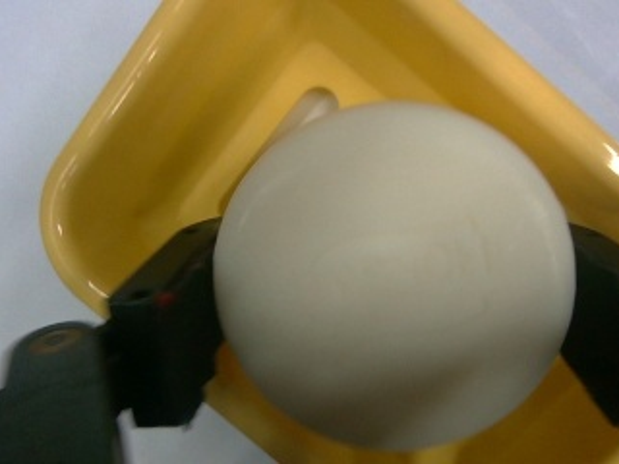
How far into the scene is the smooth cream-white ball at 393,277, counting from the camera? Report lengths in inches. 2.7 inches
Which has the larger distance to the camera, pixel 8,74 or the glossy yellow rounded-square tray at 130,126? pixel 8,74
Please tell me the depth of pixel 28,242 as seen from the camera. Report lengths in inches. 5.3 inches
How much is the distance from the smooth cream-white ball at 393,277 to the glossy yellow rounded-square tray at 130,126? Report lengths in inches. 2.4 inches
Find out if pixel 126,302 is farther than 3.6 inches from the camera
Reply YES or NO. NO
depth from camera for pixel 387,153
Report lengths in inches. 2.7 inches
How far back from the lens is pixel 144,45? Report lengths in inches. 3.1 inches
